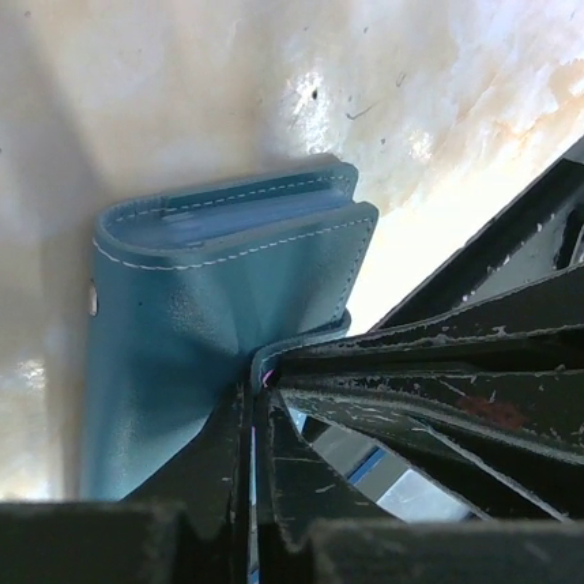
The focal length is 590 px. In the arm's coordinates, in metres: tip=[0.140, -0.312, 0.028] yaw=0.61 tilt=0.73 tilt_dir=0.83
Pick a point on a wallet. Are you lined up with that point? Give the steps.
Wallet: at (228, 259)
Where the gripper would land, going straight down: (205, 362)
Gap right in the picture: about -0.005 m, after correcting for the viewing angle (in raw pixels, the point is right of the landing spot)
Gap up in the picture: about 0.046 m
Picture right, in the arm's axes = (cos(yaw), sin(yaw)) = (cos(0.61), sin(0.61)) = (0.820, 0.573)
Picture up, in the arm's axes = (-sin(yaw), cos(yaw)) = (-0.573, 0.820)
Move = gap right * picture right + gap up * picture up = -0.005 * (0.820, 0.573) + 0.046 * (-0.573, 0.820) = (-0.030, 0.035) m
Target = tip + move = (0.140, -0.312) + (-0.030, 0.035) = (0.110, -0.277) m
Length of the move = sqrt((-0.030)^2 + 0.035^2) = 0.046 m
Lined up (within 0.02 m)? 0.046 >= 0.02, so no
